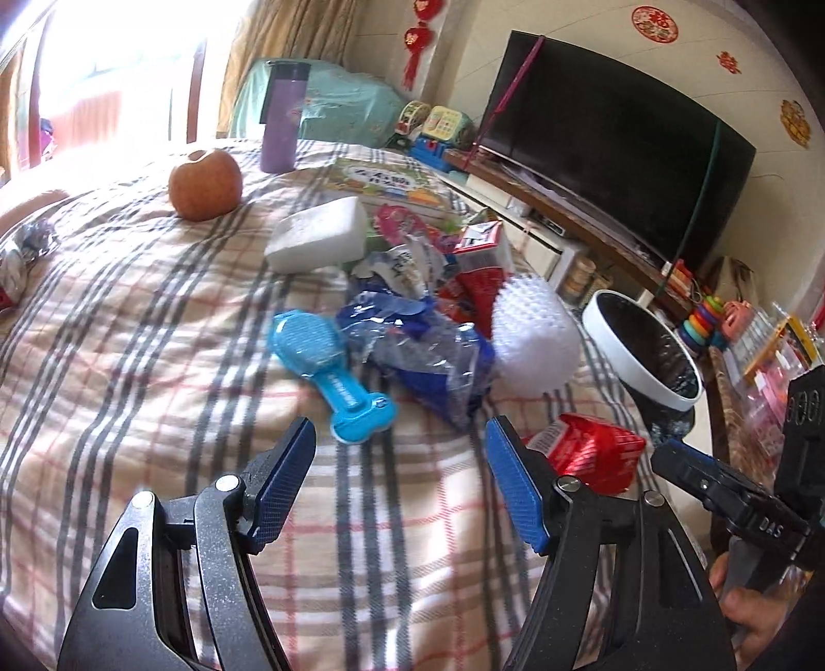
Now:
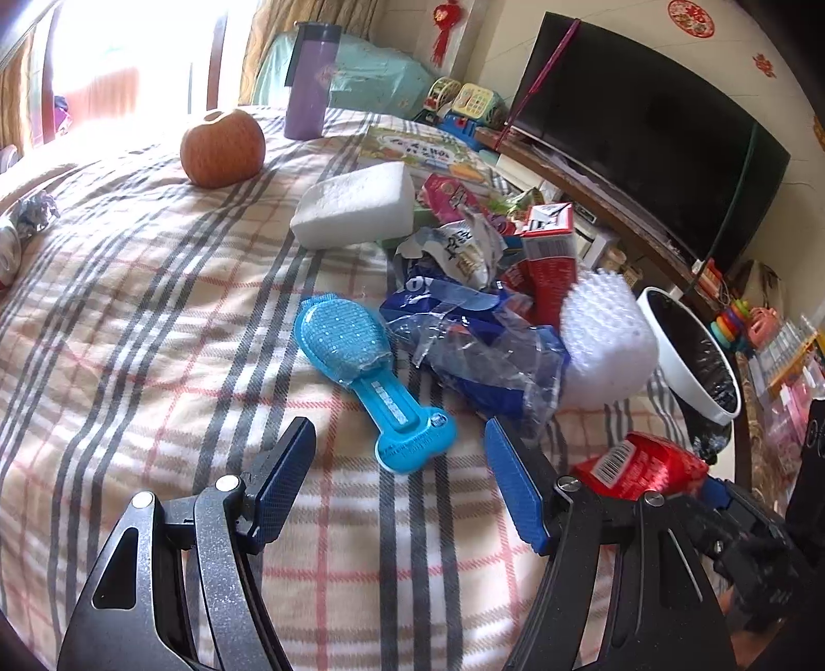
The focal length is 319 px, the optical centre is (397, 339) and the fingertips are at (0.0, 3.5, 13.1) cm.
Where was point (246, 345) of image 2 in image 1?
[231, 351]
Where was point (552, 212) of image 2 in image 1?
[484, 230]
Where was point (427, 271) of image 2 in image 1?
[375, 287]
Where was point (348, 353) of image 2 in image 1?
[309, 353]
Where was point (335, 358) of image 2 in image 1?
[300, 358]
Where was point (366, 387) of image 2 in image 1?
[325, 379]
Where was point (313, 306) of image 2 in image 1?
[283, 319]
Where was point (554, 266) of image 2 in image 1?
[486, 276]
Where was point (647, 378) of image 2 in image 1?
[588, 369]
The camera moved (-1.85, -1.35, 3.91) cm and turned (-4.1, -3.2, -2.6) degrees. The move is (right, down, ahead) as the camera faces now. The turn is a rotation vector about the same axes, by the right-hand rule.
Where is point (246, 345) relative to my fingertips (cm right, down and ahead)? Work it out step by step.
Same point in image 1: (231, 351)
Lens distortion: large, but it mostly cancels out here
Corrected for the turn = (231, 351) rotated by (4.1, 3.2, 2.6) degrees = (253, 321)
Shift in y = 321 − 345 = -24 px
Pixels from centre = 321 − 339 = -18 px
Depth = (focal length × move down − pixels from centre × move ahead) ÷ shift = (319 × (-1.35) − (-18) × 3.91) ÷ (-24) = (-430.65 − (-70.38)) ÷ (-24) = -360.27 ÷ (-24) = 15.0 cm
Right of the camera ≈ -7.7 cm
Down from the camera ≈ 0.3 cm
Offset = (right, down, depth) − fingertips = (-7.7, 0.3, 15.0) − (0.0, 3.5, 13.1) = (-7.7, -3.2, 1.9) cm
Between the fingers? no
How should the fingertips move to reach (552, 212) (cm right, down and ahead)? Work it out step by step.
Same point in image 1: (484, 230)
Lens distortion: too large to triangulate
Depth by eye ≈ 17.8 cm
Right of the camera ≈ 10.1 cm
Down from the camera ≈ -8.2 cm
Offset = (right, down, depth) − fingertips = (10.1, -8.2, 17.8) − (0.0, 3.5, 13.1) = (10.1, -11.7, 4.7) cm
Between the fingers? no
